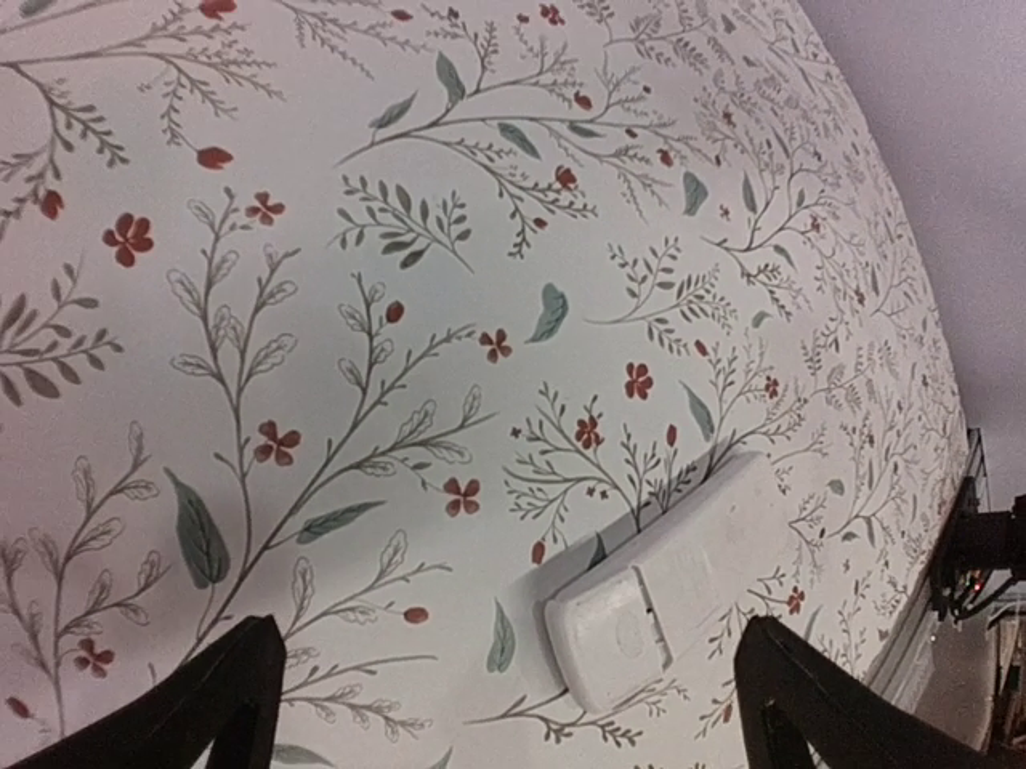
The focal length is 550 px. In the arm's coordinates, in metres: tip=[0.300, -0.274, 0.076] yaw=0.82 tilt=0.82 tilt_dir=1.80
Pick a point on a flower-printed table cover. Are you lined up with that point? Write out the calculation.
Flower-printed table cover: pixel (396, 297)
Spot straight below the gripper: (383, 592)
Gap right in the picture: about 0.003 m
Gap up in the picture: about 0.095 m
Picture right, in the arm's axes = (cos(yaw), sin(yaw)) = (cos(0.82), sin(0.82)) = (0.682, 0.731)
Picture up, in the arm's axes = (-sin(yaw), cos(yaw)) = (-0.731, 0.682)
Move = gap right * picture right + gap up * picture up = 0.003 * (0.682, 0.731) + 0.095 * (-0.731, 0.682) = (-0.067, 0.067) m
Goal = tip + move = (0.300, -0.274) + (-0.067, 0.067) = (0.233, -0.207) m
Length of the move = sqrt((-0.067)^2 + 0.067^2) = 0.095 m
Lined up (within 0.02 m)? 0.095 >= 0.02, so no
